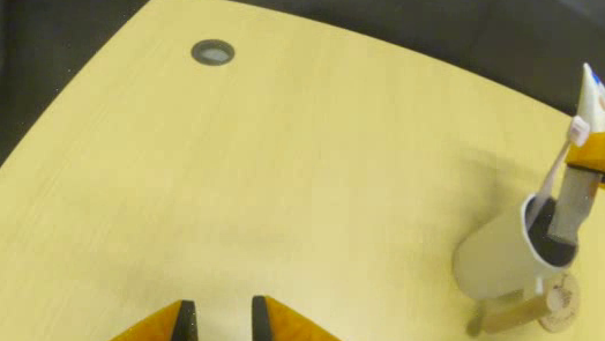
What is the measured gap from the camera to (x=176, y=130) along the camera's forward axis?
0.379 meters

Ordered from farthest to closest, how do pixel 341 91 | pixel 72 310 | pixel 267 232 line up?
pixel 341 91 > pixel 267 232 > pixel 72 310

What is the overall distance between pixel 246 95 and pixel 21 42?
628mm

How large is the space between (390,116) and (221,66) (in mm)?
234

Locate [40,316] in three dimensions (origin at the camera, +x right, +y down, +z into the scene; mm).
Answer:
(-215, 152, 234)

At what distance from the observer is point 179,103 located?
1.309 ft

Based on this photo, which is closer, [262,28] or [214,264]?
[214,264]

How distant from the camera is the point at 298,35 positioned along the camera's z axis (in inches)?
20.49

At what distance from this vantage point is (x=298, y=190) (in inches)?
14.92

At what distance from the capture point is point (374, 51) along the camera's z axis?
54.0 cm

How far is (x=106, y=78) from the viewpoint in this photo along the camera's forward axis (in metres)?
0.392

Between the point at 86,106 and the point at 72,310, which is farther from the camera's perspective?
the point at 86,106

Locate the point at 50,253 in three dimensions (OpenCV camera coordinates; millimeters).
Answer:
(-225, 94, 270)

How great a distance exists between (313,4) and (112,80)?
1.146 feet

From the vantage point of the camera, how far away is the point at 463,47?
0.547 meters

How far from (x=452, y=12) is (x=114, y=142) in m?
0.536

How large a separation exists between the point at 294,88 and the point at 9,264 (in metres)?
0.397

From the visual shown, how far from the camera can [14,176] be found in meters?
0.294

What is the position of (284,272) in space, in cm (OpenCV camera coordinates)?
(-1.3, 10.7, 32.9)

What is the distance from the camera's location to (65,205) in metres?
0.301

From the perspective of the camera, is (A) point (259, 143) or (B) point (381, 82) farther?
(B) point (381, 82)

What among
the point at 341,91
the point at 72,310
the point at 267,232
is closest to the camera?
the point at 72,310

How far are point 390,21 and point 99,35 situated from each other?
0.561 meters
